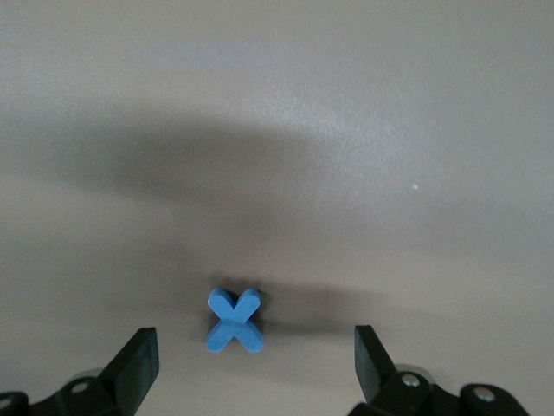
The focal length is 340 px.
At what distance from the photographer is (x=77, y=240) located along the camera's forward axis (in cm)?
15.9

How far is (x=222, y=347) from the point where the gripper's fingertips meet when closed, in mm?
20

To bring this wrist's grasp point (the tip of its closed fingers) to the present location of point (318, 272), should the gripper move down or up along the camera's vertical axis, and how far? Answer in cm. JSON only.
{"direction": "up", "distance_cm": 2.9}

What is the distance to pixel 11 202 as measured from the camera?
15.5 cm

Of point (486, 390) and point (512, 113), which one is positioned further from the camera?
point (512, 113)

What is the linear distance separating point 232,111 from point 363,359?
0.118 metres

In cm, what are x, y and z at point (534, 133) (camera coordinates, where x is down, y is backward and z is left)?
(-3.6, -15.5, -12.0)

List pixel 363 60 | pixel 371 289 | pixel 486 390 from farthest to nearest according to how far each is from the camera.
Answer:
pixel 371 289 > pixel 363 60 > pixel 486 390

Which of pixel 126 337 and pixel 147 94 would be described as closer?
pixel 147 94

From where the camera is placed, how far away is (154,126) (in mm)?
150

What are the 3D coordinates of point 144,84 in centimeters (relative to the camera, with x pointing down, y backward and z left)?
(-5.5, -14.7, 5.9)

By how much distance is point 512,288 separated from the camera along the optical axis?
0.558 ft

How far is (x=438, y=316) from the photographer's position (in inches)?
6.78

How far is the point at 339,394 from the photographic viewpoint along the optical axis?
17.9cm

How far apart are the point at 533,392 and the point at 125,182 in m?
0.239

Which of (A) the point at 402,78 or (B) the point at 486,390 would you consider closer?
(B) the point at 486,390

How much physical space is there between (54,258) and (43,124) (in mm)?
63

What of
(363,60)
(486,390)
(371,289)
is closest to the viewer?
(486,390)

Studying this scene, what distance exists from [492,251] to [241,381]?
0.475 feet

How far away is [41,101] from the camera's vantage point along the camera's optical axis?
147 mm

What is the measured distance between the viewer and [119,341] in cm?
16.9

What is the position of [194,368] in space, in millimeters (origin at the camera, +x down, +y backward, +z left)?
(83, -173, 44)

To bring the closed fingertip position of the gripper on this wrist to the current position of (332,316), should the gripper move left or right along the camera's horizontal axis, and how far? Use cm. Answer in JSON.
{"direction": "right", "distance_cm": 3.8}

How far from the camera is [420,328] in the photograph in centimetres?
17.3

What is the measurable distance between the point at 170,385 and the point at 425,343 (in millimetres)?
136

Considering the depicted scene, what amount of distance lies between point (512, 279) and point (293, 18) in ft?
0.542

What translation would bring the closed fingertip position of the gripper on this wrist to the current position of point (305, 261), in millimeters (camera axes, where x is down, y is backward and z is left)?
(-34, -1, -24)
